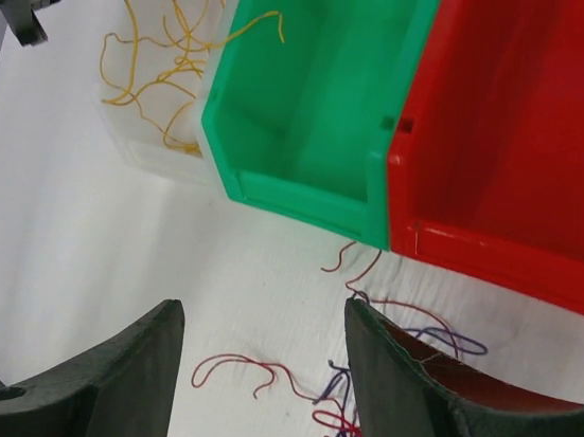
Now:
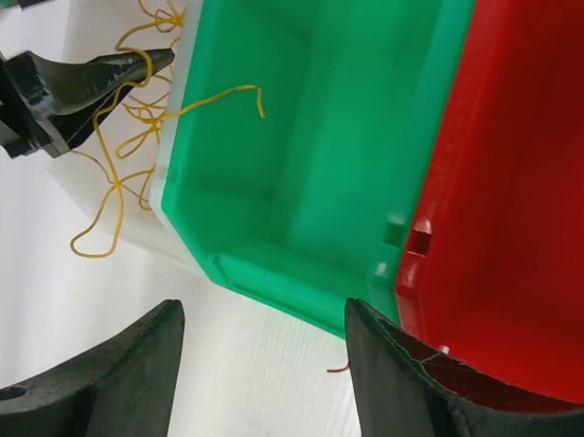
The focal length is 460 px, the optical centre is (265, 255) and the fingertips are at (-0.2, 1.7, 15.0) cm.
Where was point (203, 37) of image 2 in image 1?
out of view
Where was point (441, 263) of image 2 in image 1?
[421, 147]
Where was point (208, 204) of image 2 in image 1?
[237, 124]
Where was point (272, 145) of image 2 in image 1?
[289, 88]
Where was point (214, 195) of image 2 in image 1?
[242, 118]
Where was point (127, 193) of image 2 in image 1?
[156, 130]
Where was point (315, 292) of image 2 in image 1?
[320, 195]
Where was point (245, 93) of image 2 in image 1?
[270, 20]
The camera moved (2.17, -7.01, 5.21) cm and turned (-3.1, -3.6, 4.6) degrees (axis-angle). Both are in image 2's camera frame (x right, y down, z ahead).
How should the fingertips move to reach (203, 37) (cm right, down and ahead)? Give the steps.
Same point in image 1: out of view, so can't triangulate
Estimated depth ~ 20.5 cm
Right of the camera = (x - centre x) * depth / focal length = (203 - 265) * 20.5 / 460 = -2.8 cm
Down from the camera = (y - centre y) * depth / focal length = (37 - 255) * 20.5 / 460 = -9.7 cm
Offset = (right, down, depth) - fingertips = (-2.8, -9.7, 20.5) - (-0.2, 1.7, 15.0) = (-2.6, -11.4, 5.5) cm
Between the fingers? no
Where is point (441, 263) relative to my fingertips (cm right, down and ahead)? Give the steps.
Same point in image 1: (421, 147)
Lens distortion: small
Corrected for the turn = (421, 147) rotated by (3.1, 3.6, -4.6) degrees = (446, 104)
Parallax in y = 104 - 263 = -159 px
Pixels from centre = 104 - 255 = -151 px
Depth = (focal length * move down - pixels from centre * move ahead) / parallax = (460 * (-7.01) - (-151) * 5.21) / (-159) = (-3224.6 - (-786.71)) / (-159) = -2437.89 / (-159) = 15.3 cm
Right of the camera = (x - centre x) * depth / focal length = (441 - 265) * 15.3 / 460 = 5.9 cm
Down from the camera = (y - centre y) * depth / focal length = (263 - 255) * 15.3 / 460 = 0.3 cm
Offset = (right, down, depth) - fingertips = (5.9, 0.3, 15.3) - (-0.2, 1.7, 15.0) = (6.1, -1.4, 0.3) cm
Between the fingers? no
